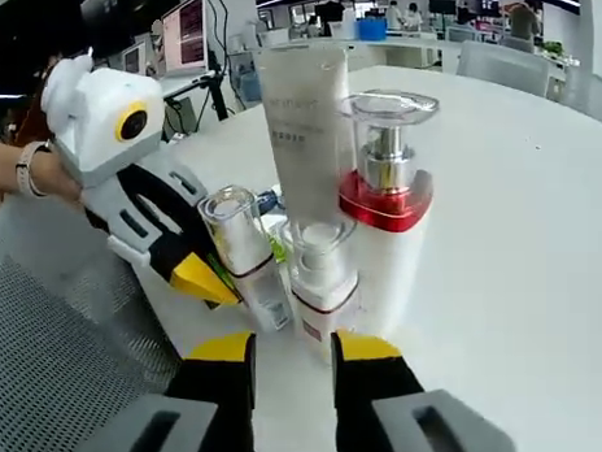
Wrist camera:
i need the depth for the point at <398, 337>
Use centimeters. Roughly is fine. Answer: 18
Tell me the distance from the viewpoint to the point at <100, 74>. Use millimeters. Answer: 119
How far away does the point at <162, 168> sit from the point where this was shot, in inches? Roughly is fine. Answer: 7
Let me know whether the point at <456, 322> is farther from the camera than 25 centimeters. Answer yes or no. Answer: no
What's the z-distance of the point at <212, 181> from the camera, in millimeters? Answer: 412
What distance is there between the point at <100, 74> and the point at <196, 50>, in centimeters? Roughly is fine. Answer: 61
